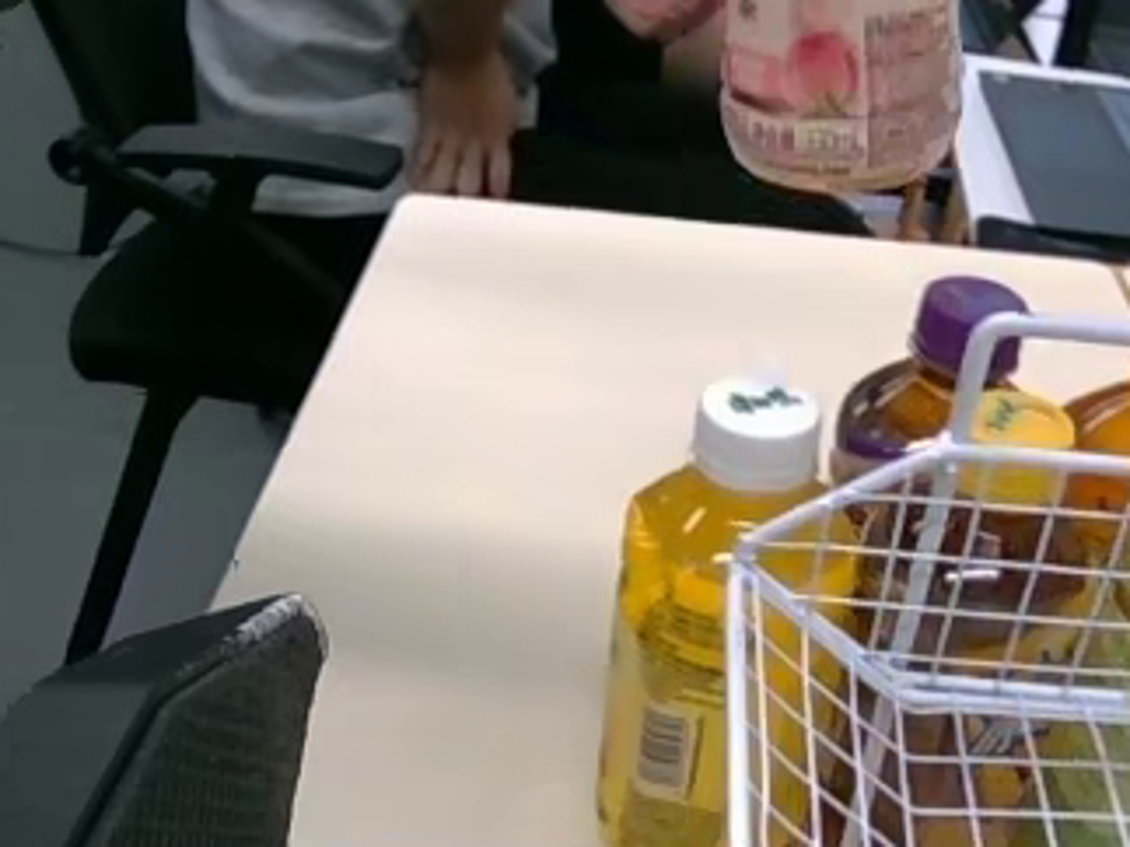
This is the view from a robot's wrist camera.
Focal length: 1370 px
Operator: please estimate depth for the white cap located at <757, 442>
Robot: 13.1 in
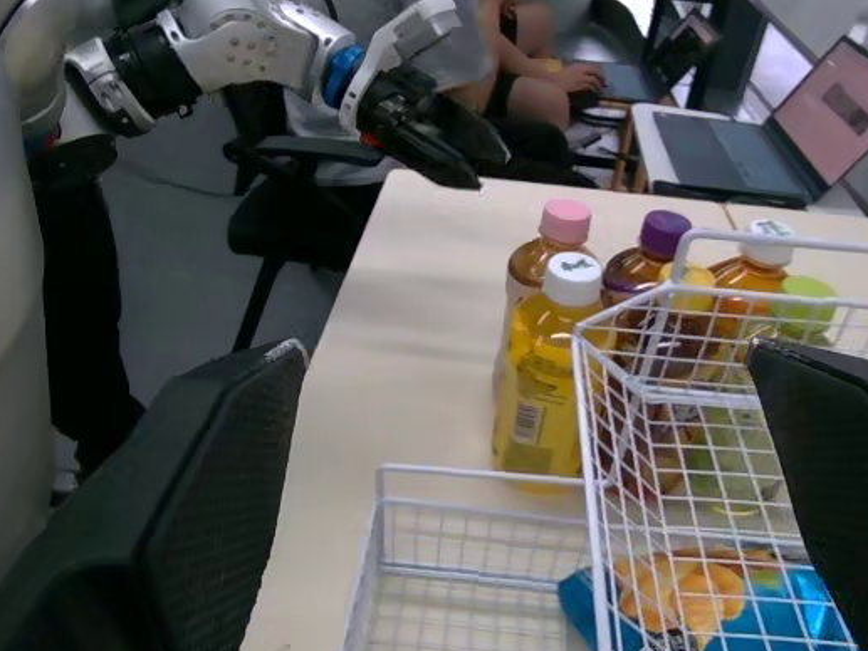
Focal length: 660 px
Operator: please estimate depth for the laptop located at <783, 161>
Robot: 42.7 in
